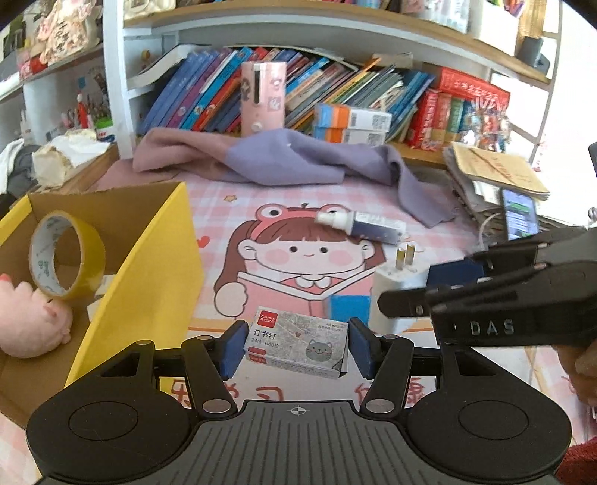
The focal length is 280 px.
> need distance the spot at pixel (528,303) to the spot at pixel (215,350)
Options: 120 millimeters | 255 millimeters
120 millimeters
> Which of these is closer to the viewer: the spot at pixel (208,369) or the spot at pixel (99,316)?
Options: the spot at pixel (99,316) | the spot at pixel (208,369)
the spot at pixel (208,369)
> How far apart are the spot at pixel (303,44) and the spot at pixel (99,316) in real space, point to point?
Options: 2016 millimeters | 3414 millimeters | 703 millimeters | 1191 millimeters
703 millimeters
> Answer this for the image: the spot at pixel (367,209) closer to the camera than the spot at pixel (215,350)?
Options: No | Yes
No
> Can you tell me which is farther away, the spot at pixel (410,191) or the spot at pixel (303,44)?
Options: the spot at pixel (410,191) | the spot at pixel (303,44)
the spot at pixel (303,44)
